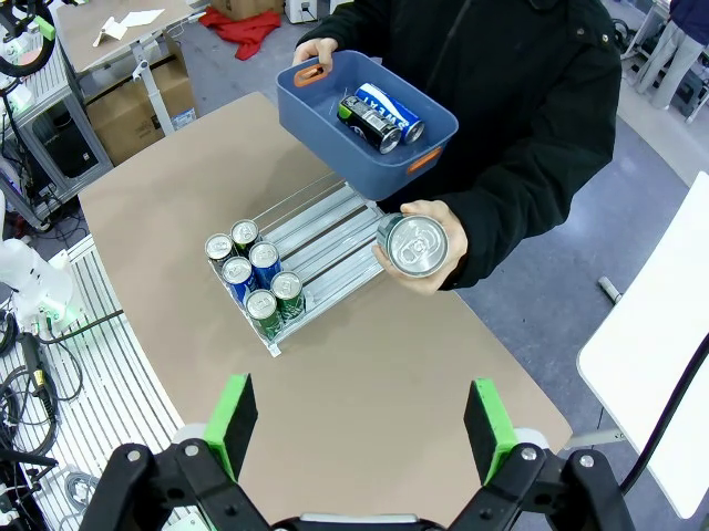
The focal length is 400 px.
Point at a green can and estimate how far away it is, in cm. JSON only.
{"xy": [261, 309], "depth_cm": 63.4}
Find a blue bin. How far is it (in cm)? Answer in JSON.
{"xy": [328, 87], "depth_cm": 69.6}
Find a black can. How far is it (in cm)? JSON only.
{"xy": [362, 118], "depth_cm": 62.8}
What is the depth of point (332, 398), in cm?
71.6
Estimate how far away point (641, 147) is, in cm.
240.2
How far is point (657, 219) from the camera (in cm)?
210.1
